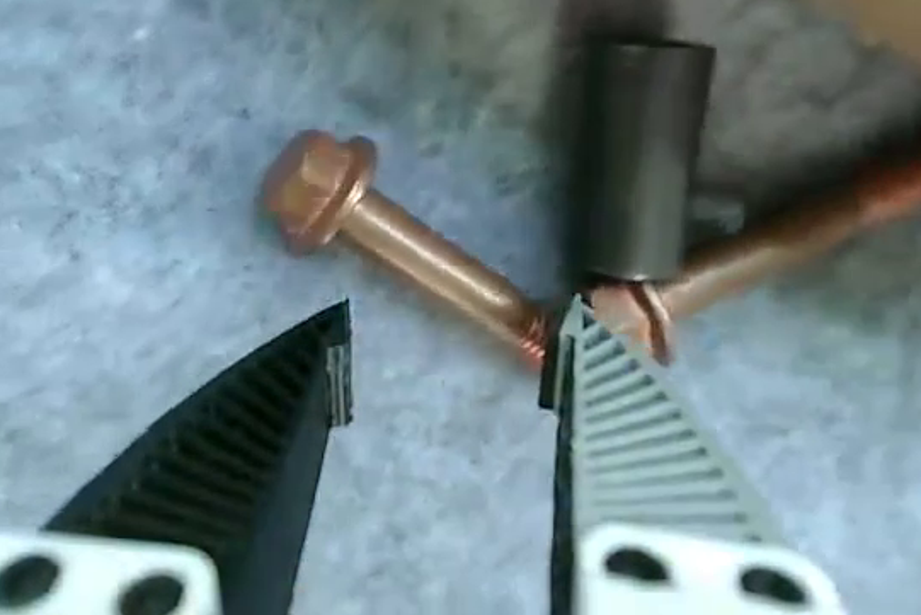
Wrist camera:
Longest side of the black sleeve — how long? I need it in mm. 36 mm
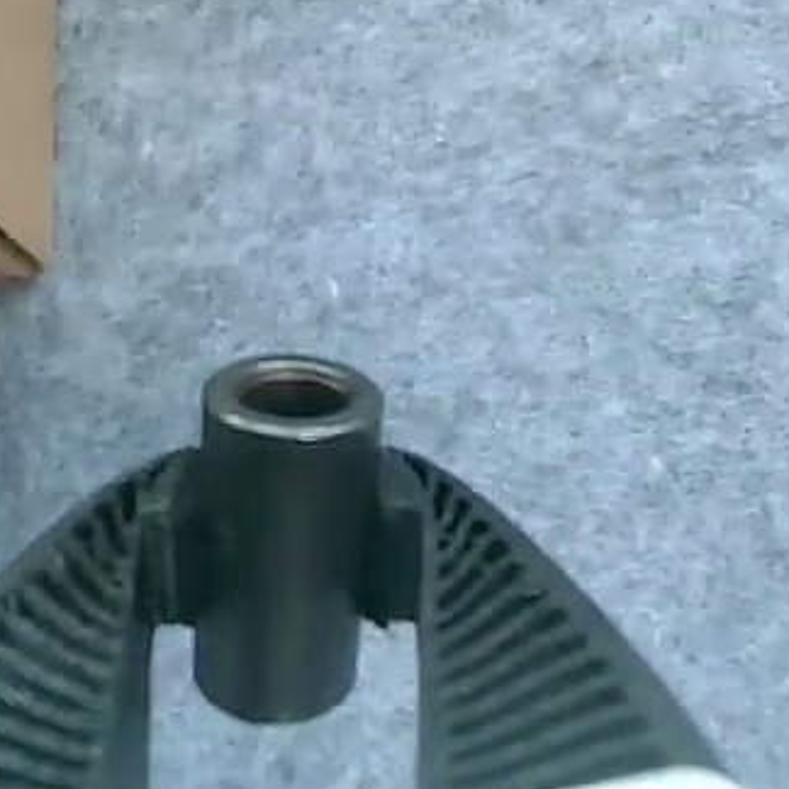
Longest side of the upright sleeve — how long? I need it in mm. 39 mm
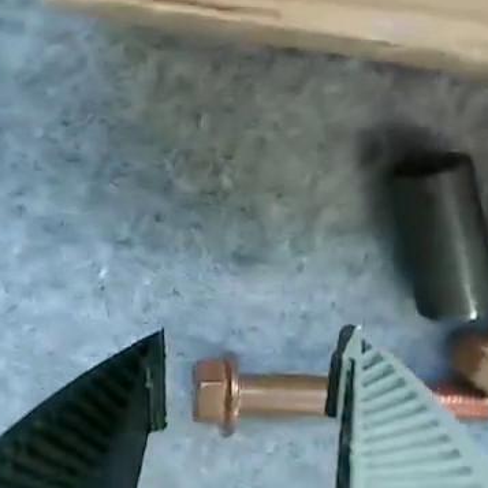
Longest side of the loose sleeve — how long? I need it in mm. 38 mm
